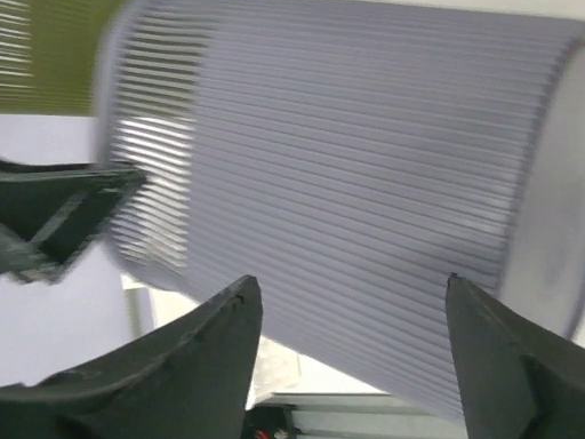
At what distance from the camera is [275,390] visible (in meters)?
0.630

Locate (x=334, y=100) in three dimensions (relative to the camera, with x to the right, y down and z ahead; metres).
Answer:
(0.021, -0.057, 0.233)

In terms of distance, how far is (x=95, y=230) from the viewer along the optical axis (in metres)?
0.324

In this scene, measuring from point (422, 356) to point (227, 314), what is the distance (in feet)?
0.389

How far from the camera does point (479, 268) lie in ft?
0.604

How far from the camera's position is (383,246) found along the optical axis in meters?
0.211

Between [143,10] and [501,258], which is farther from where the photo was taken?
[143,10]

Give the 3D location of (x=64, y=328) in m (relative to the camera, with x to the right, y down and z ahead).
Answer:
(-0.373, 0.181, 0.869)

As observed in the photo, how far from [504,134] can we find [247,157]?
13.5cm

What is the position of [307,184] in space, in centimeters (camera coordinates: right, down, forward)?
(0.9, -1.7, 23.9)

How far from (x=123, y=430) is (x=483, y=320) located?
7.5cm

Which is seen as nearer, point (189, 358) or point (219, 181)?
point (189, 358)

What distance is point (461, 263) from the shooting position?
0.188 meters

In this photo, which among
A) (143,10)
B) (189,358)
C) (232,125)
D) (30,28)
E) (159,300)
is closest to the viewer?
(189,358)

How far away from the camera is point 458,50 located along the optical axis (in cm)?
20.1

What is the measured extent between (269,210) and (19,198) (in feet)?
0.503

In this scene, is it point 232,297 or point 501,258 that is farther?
point 501,258

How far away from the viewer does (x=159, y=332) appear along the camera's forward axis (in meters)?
0.103

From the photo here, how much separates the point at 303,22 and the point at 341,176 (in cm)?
9.1

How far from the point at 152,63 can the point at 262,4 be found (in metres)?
0.080

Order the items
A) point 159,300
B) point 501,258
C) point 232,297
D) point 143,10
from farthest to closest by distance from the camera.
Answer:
point 159,300, point 143,10, point 501,258, point 232,297

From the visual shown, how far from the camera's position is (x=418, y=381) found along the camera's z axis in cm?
20.8

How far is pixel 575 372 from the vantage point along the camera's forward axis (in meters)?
0.072
